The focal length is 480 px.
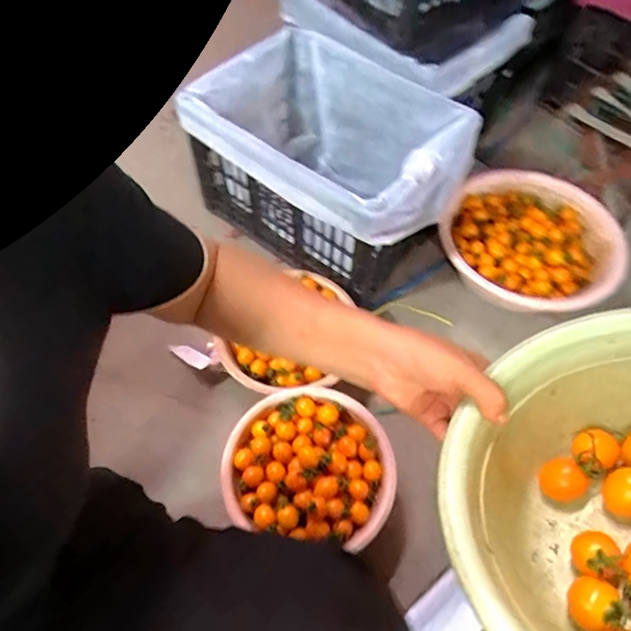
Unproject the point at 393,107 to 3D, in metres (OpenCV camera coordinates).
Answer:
(0.163, -0.435, 1.001)

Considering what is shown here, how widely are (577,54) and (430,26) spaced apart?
1.664ft

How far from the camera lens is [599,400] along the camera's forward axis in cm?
36.7

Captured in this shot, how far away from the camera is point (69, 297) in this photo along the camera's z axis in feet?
1.114

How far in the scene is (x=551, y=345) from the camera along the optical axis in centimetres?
35.1

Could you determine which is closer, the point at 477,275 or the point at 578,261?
the point at 477,275

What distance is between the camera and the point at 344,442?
762mm

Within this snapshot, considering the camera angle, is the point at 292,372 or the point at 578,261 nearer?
the point at 292,372

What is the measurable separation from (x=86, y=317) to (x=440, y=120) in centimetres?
80.4

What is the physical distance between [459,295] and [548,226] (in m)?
0.232

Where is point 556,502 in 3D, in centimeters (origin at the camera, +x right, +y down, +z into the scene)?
(18.2, 14.1, 36.1)

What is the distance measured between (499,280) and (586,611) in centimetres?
74.0

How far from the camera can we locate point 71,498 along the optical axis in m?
0.317

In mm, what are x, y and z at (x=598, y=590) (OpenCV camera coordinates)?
(178, 173, 301)

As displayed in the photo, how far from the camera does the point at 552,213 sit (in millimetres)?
1082

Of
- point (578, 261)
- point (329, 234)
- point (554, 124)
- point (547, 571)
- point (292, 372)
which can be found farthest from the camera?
point (554, 124)

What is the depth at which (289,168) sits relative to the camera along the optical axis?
33.37 inches

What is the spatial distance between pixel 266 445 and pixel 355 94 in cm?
72.9

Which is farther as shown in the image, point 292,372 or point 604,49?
point 604,49

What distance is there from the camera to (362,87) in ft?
3.251

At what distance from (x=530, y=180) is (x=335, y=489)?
2.695ft

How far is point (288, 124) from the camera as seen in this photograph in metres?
1.215

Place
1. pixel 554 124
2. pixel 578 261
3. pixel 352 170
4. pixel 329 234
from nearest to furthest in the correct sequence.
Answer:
pixel 329 234 < pixel 578 261 < pixel 352 170 < pixel 554 124
